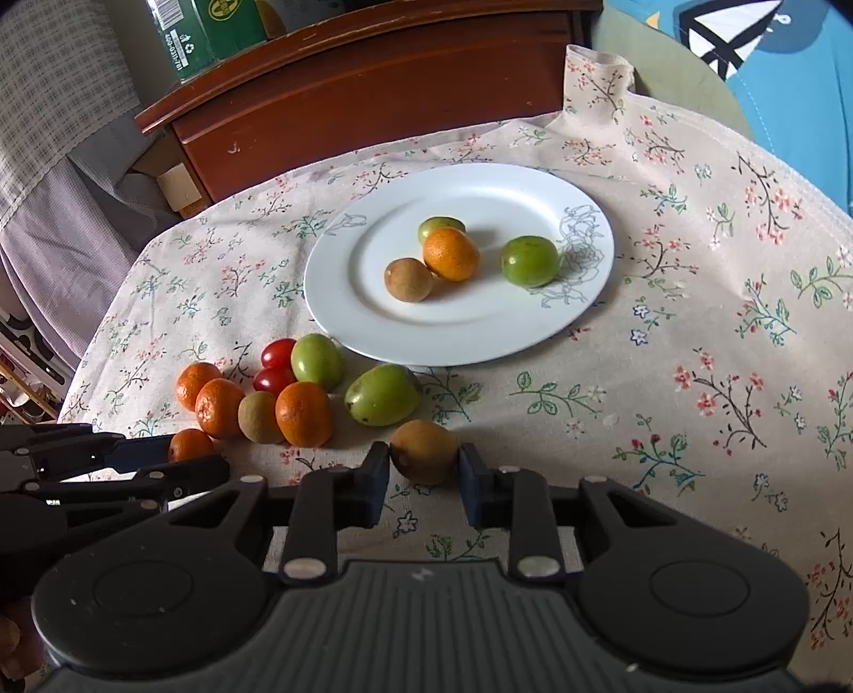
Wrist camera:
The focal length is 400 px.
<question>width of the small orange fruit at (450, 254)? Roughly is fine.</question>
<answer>approx. 3 cm</answer>
